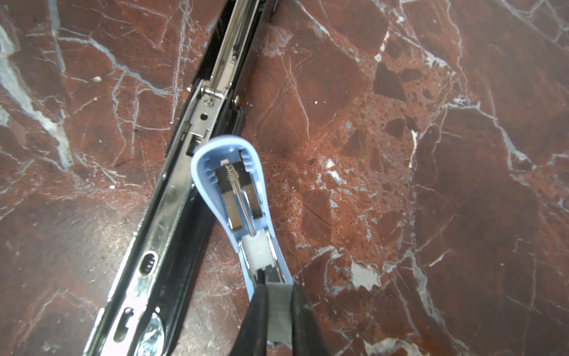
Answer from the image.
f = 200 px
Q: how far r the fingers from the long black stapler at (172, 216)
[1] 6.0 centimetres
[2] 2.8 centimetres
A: [1] 6.0 centimetres
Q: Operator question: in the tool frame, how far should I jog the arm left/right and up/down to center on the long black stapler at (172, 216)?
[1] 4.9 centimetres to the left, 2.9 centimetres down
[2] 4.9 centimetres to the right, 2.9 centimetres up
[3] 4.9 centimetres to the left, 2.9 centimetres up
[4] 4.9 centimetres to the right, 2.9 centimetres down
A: [3] 4.9 centimetres to the left, 2.9 centimetres up
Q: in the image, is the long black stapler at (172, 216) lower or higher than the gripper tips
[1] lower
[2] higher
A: [2] higher
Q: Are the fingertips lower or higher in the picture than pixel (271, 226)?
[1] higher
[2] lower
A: [2] lower
